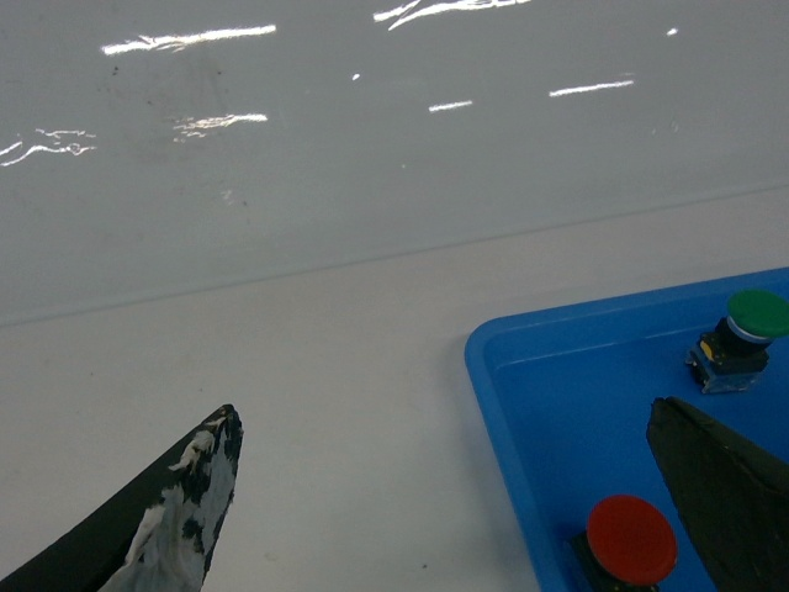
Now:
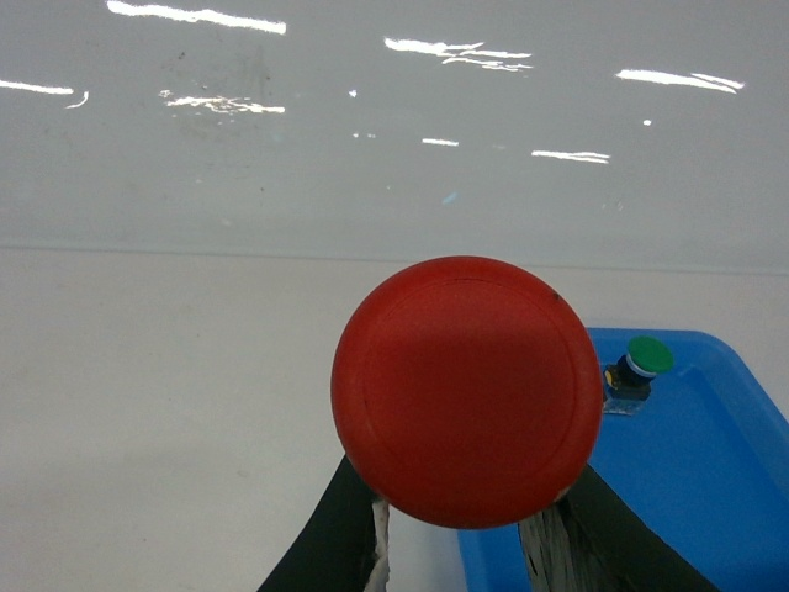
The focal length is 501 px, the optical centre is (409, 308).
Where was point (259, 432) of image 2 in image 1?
[284, 494]
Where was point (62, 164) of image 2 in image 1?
[26, 224]
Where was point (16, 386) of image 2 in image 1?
[9, 487]
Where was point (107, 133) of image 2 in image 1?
[64, 179]
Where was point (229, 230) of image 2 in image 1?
[223, 256]
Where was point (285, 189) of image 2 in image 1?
[272, 197]
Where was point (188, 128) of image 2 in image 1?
[148, 153]
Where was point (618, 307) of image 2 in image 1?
[696, 252]
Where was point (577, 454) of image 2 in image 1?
on the gripper
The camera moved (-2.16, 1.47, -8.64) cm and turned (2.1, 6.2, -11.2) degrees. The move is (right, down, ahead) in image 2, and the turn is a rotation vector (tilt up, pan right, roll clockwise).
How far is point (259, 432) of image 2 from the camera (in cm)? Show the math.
Match in image 1: (284, 494)
Lens distortion: small
Without the rotation = (284, 494) rotated by (-2.1, -6.2, 11.2) degrees = (185, 488)
Shift in x = 185 − 259 = -74 px
Pixels from centre = 185 − 409 = -224 px
Depth = (focal length × move right − pixels from centre × move ahead) / shift = (501 × (-2.16) − (-224) × (-8.64)) / (-74) = (-1082.16 − 1935.36) / (-74) = -3017.52 / (-74) = 40.8 cm
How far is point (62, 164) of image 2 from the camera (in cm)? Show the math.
Match in image 1: (26, 224)
Lens distortion: small
Without the rotation = (26, 224) rotated by (-2.1, -6.2, 11.2) degrees = (-39, 151)
Shift in x = -39 − 62 = -101 px
Pixels from centre = -39 − 409 = -448 px
Depth = (focal length × move right − pixels from centre × move ahead) / shift = (501 × (-2.16) − (-448) × (-8.64)) / (-101) = (-1082.16 − 3870.72) / (-101) = -4952.88 / (-101) = 49.0 cm
